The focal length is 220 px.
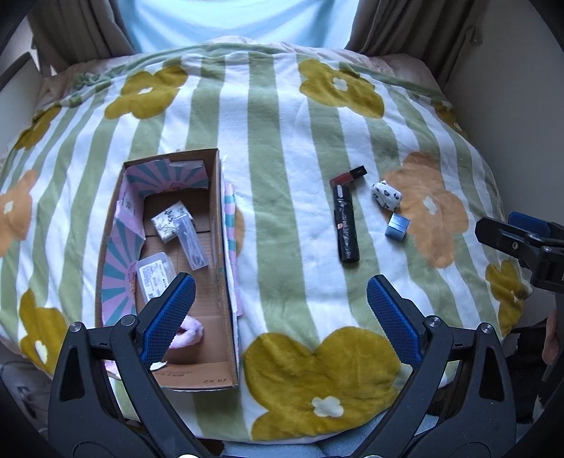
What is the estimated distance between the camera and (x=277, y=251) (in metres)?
0.353

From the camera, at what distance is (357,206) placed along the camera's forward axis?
420mm

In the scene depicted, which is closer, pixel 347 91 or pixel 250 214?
pixel 250 214

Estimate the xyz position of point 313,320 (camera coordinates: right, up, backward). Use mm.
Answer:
(47, -157, -294)

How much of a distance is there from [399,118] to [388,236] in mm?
339

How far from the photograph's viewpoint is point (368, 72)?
59.7 cm

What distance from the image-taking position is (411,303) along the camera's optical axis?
7.9cm

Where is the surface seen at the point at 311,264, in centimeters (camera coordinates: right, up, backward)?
(4.8, -8.0, -34.9)

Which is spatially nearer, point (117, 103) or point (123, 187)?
point (123, 187)

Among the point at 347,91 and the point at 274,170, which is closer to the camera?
the point at 274,170

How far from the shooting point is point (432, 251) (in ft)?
1.202

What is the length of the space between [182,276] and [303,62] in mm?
690

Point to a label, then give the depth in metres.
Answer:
(155, 278), 0.268 metres

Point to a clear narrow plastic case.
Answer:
(192, 243)

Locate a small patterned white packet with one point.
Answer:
(169, 219)

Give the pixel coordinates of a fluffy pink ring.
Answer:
(190,333)

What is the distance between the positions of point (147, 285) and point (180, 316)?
23.1 cm

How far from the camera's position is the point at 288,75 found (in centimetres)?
53.2

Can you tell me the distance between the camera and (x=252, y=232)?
36.2 centimetres

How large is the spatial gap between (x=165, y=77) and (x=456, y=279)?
0.926 meters

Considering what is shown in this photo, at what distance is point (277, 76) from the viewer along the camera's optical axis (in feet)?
1.740
